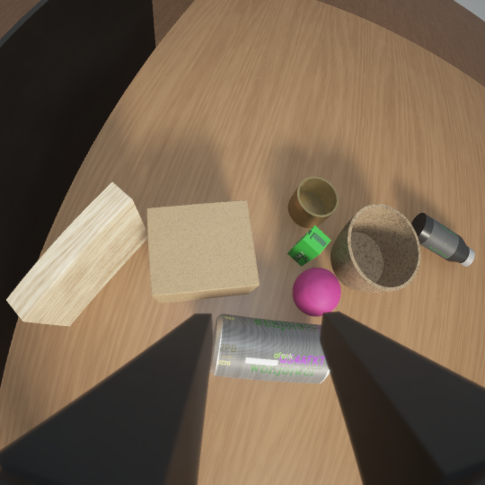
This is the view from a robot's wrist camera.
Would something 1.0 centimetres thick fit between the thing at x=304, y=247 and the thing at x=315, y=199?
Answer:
Yes.
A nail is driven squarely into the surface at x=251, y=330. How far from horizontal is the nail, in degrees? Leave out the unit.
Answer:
54
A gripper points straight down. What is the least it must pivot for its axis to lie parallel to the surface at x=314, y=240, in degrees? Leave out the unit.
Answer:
90
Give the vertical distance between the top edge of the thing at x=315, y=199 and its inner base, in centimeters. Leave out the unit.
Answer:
3.7
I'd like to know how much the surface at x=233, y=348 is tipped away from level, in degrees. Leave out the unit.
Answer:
1
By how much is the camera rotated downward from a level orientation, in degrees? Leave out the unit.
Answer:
72
